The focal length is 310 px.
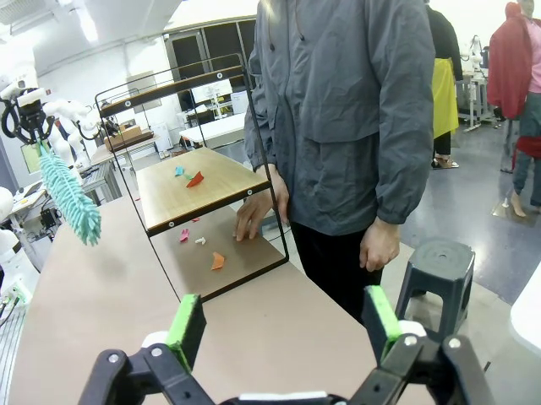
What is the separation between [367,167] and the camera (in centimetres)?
55.9

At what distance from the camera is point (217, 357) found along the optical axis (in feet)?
1.26

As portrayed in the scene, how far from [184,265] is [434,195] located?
222.1 centimetres

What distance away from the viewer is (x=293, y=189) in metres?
0.70

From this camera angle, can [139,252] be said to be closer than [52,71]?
Yes

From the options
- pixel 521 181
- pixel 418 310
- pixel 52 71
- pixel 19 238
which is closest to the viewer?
pixel 418 310

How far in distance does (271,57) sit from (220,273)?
1.542 feet

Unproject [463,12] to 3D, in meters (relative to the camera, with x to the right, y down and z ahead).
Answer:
(2.807, -2.903, 3.100)

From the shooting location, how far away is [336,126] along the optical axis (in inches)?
20.63

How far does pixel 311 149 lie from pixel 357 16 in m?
0.28

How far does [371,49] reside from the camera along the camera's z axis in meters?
0.44

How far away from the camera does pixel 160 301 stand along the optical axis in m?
0.52

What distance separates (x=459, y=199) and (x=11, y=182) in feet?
18.76

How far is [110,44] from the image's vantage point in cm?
468.9

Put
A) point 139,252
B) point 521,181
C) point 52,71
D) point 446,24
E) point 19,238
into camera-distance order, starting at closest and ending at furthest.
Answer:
point 139,252
point 521,181
point 19,238
point 446,24
point 52,71

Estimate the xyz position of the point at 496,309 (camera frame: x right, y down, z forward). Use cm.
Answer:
(108.2, 47.3, 112.2)

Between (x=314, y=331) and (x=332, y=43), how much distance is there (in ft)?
1.52

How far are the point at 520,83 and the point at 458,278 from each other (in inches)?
53.00

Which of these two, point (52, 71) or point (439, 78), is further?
point (52, 71)

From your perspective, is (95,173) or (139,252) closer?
(139,252)

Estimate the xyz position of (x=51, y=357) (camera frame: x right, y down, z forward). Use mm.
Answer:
(-406, 271, 408)

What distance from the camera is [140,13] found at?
12.237 feet

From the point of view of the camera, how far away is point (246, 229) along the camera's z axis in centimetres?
64.2
